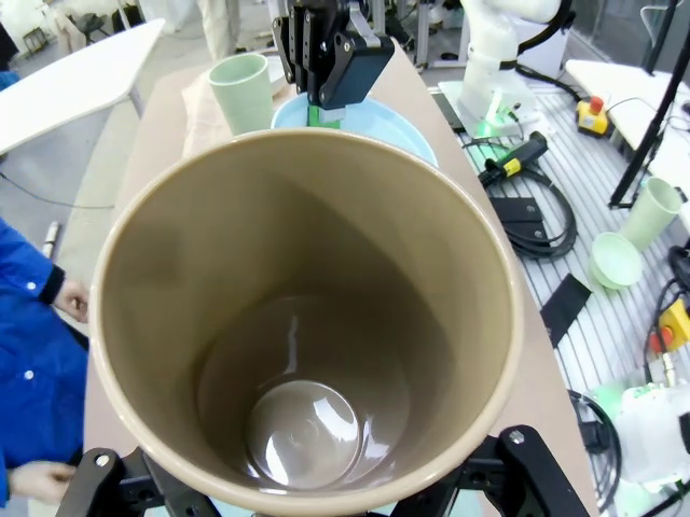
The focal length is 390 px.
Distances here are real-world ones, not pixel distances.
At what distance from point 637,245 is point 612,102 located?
1.553 ft

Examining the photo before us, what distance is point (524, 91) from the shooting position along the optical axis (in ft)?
2.581

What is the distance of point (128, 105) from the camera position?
2.359 meters

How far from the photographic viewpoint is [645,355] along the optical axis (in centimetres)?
48.0

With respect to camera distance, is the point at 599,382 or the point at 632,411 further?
the point at 599,382

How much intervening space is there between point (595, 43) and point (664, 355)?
331.0 cm

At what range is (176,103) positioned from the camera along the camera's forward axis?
29.57 inches

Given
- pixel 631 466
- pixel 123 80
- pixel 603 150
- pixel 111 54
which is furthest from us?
pixel 111 54

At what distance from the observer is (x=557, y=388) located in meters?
0.392

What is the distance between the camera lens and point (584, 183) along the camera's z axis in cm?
74.0

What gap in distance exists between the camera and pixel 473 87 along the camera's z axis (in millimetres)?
800

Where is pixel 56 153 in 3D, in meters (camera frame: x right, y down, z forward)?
(-1.929, -0.785, 2.131)

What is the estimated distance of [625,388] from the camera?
1.611 ft

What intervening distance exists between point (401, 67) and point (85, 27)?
3376 mm

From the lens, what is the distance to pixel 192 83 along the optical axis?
79.7 cm

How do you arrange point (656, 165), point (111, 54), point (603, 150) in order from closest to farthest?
point (656, 165) → point (603, 150) → point (111, 54)

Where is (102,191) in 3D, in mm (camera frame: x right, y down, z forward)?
(-1300, -424, 1885)

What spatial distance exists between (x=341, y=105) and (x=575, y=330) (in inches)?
21.85

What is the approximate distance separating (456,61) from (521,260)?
2180 mm

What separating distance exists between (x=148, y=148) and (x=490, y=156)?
71.6 cm

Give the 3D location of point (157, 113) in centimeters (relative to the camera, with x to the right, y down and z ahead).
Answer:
(-38.6, -33.2, 74.1)

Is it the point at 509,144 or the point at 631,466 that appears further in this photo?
the point at 509,144

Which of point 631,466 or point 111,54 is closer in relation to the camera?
point 631,466
